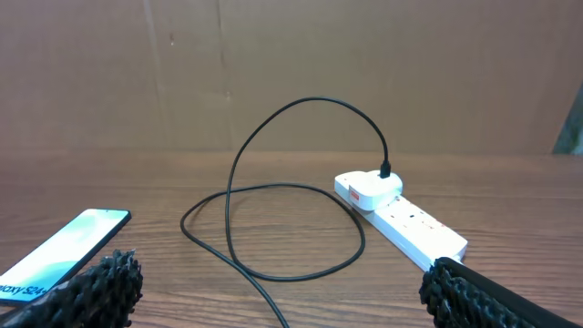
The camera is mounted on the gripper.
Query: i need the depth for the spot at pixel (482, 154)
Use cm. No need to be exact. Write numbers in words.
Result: fifty-nine centimetres
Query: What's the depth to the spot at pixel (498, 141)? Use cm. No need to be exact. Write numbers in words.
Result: fifty-nine centimetres
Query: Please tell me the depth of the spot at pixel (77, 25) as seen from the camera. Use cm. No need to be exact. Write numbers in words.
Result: fifty-six centimetres
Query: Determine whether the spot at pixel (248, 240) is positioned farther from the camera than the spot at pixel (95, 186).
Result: no
